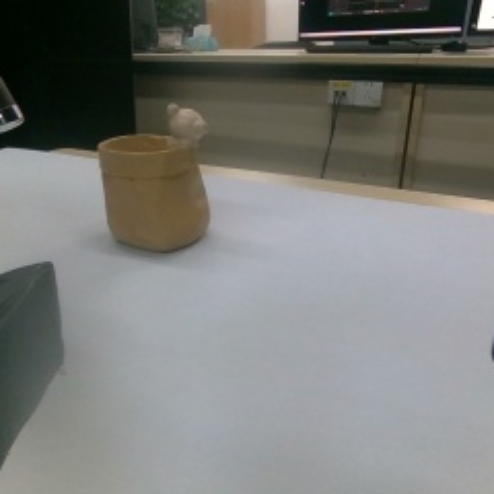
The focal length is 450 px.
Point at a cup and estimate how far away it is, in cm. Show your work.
Location: (151, 171)
Edges: (106, 198), (202, 186)
Size in the image = √((202 - 106)² + (198 - 186)²) = 97 px
True size ≈ 7.5 cm
Depth = focal length × true size / size in the image = 450 × 7.5 / 97 = 34.8 cm
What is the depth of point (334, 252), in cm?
34.2
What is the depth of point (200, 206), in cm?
35.4
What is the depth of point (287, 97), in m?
1.518
